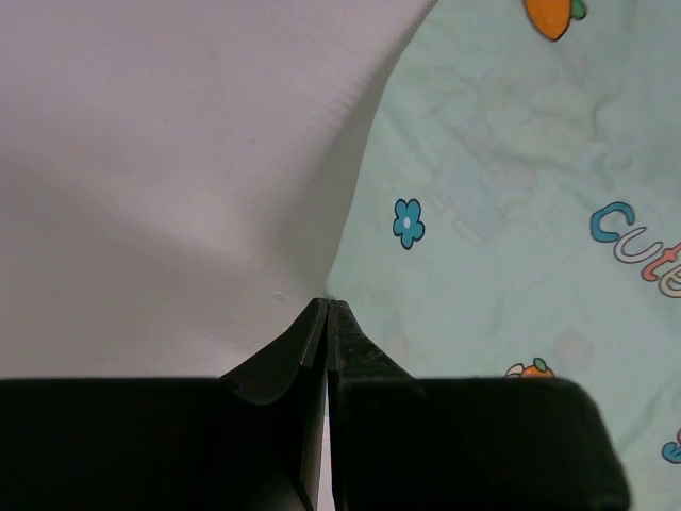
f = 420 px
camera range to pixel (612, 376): 26.3 centimeters
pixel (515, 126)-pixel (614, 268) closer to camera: pixel (515, 126)
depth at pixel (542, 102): 21.0 centimeters
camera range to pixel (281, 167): 19.6 centimeters
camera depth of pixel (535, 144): 21.5 centimeters
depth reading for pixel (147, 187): 18.7 centimeters
